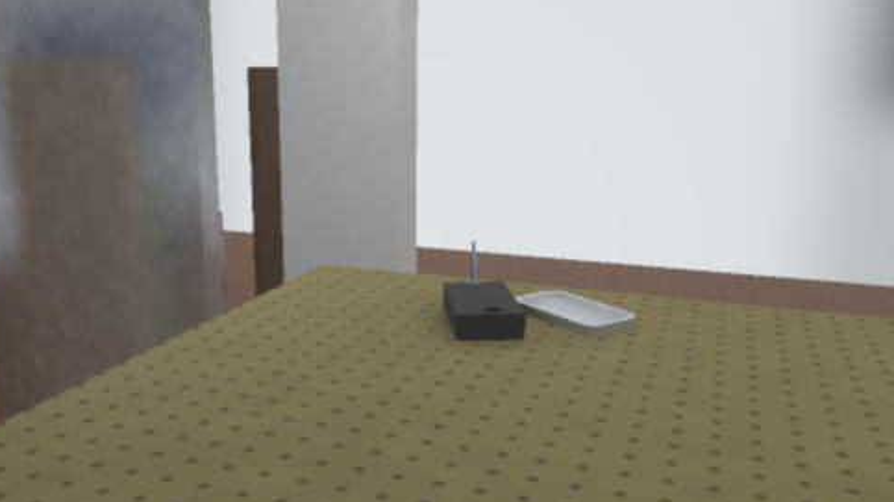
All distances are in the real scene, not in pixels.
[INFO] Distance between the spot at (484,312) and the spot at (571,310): 17.2 centimeters
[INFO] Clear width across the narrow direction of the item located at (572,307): 7.9 centimeters
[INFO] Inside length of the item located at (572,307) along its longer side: 14.9 centimeters
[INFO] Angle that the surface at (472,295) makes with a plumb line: 90°
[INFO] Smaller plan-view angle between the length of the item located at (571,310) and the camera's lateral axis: 54°
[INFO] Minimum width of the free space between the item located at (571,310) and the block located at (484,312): 1.3 centimeters
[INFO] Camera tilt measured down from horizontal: 13°
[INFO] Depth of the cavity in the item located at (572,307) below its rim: 0.9 centimeters
